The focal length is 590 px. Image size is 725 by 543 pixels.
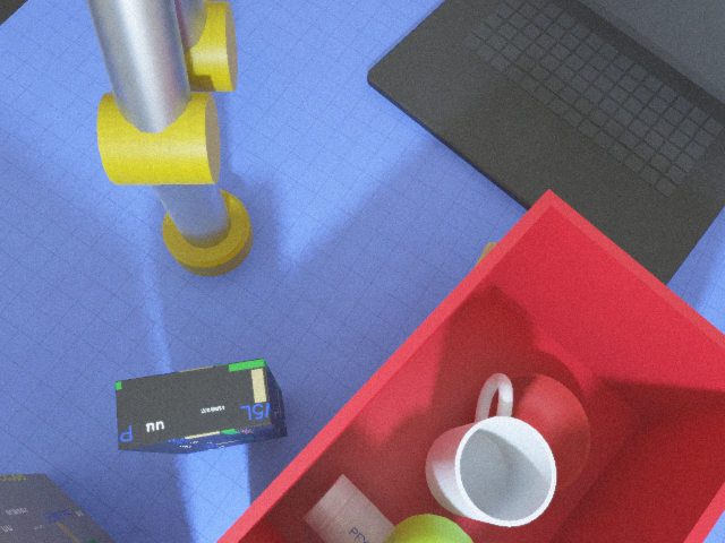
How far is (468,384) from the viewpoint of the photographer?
20.59 inches

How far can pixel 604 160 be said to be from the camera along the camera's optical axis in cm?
59.3

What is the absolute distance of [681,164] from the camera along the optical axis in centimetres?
59.6

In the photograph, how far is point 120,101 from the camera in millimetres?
343

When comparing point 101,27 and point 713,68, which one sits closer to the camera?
point 101,27

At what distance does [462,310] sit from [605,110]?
0.27m

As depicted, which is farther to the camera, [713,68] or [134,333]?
[713,68]

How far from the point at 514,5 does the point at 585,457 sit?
0.47m

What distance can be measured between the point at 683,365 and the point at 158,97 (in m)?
0.39

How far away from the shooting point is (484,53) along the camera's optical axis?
622mm

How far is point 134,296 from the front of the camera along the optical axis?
531 millimetres

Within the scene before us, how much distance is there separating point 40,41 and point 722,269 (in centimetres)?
72.1

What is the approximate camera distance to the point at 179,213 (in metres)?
0.44

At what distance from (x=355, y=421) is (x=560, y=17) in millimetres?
481

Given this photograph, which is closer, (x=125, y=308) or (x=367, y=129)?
(x=125, y=308)

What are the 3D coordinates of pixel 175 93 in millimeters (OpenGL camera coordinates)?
(-109, 104, -345)

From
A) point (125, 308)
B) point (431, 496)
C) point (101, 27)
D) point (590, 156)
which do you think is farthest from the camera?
point (590, 156)

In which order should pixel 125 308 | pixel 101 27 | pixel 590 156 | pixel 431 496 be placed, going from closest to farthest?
pixel 101 27 → pixel 431 496 → pixel 125 308 → pixel 590 156

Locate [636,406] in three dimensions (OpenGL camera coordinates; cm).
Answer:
(24.0, -11.9, -51.8)

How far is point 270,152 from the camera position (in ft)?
1.92

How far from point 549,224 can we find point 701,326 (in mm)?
115

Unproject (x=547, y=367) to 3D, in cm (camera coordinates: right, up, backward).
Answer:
(16.7, -8.6, -53.2)

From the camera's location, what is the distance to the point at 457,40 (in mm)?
626
